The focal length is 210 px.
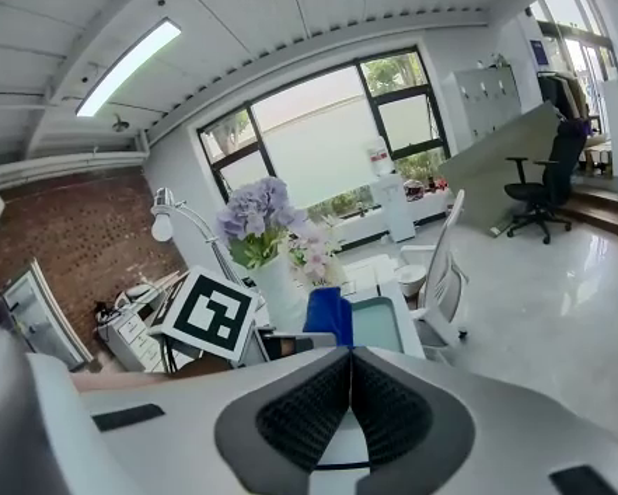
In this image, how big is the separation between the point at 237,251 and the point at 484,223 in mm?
2582

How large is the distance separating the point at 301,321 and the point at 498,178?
2.60 meters

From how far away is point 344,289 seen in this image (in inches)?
21.87

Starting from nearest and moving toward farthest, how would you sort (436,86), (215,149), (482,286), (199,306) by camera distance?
(199,306)
(482,286)
(436,86)
(215,149)

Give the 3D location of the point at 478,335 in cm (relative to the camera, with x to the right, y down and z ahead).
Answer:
(97.1, 53.6, 93.8)

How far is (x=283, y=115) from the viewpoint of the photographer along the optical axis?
2884mm

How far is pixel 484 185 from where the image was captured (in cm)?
176.8

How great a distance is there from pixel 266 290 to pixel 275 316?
0.04 metres

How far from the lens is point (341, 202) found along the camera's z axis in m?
3.16

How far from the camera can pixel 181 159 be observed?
3.13 meters

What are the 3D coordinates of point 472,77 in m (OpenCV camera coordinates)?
(1.814, -2.058, 1.614)

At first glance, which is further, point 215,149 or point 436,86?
point 215,149

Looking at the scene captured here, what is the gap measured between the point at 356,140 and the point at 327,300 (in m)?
3.06

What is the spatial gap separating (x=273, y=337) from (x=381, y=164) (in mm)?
2519

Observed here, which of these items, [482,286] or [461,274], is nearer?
[461,274]

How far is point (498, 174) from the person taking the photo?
1670 millimetres

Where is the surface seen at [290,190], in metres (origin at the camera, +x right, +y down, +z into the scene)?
(-0.293, -0.878, 3.243)

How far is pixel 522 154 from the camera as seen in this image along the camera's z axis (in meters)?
1.49

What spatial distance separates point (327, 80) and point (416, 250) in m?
2.86

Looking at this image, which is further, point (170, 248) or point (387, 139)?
point (170, 248)

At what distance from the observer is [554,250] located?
1053 mm

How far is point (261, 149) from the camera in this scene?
3.09 meters

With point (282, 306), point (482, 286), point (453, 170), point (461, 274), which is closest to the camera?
point (282, 306)
